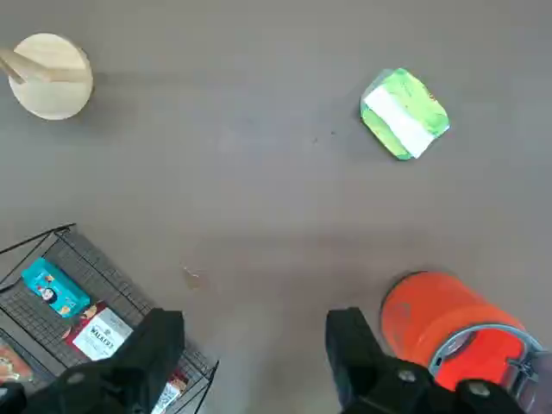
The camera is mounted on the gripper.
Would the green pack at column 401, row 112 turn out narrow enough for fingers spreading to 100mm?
no
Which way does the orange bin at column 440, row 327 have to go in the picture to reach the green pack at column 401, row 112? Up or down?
up
